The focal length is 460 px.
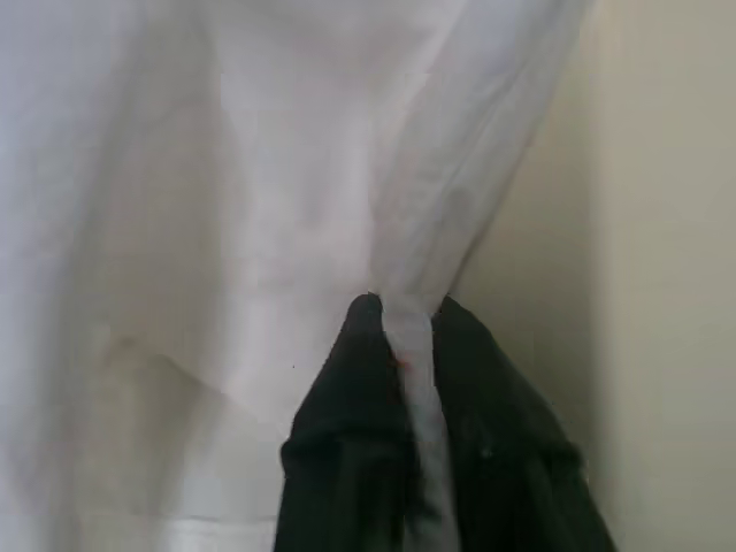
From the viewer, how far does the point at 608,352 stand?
0.081 metres

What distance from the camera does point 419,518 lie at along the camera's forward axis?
6.0 cm

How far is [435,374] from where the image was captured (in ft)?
0.212

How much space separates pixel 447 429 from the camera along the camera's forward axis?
0.061 m

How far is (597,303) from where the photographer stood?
0.268ft

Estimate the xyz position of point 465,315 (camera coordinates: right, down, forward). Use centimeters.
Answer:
(1.5, 0.6, 7.1)

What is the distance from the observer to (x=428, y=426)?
6.1 centimetres

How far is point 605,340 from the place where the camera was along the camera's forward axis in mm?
81

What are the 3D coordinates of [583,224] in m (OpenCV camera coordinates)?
(0.039, -0.010, 0.082)

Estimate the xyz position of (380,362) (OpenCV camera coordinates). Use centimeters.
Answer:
(0.2, 1.2, 6.4)

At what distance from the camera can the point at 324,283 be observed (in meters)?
0.094

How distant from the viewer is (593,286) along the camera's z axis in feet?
0.269
